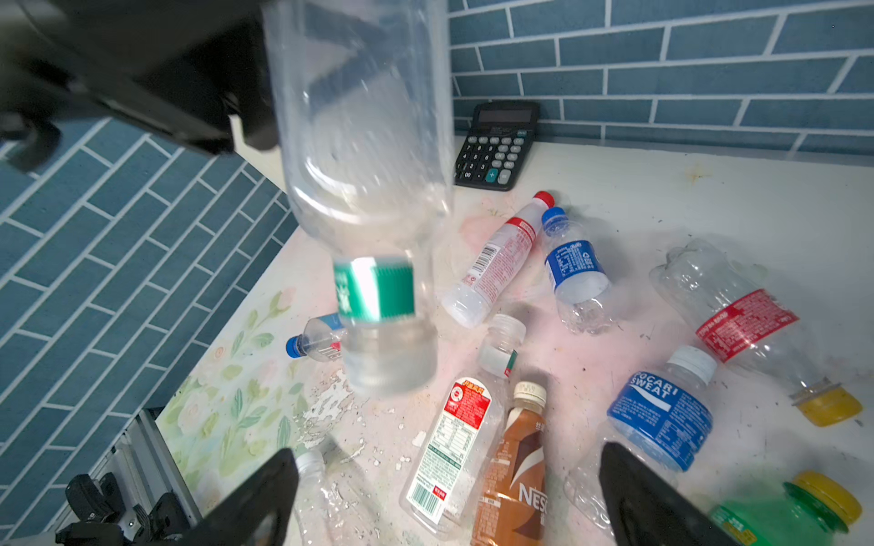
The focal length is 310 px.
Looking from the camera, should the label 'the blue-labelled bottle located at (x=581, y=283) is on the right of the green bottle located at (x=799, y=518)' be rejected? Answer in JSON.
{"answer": "yes"}
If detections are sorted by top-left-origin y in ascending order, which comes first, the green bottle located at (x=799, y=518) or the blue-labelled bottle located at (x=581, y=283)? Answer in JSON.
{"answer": "the blue-labelled bottle"}
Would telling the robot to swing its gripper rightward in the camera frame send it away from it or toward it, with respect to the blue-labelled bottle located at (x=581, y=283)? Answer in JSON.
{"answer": "toward it"}
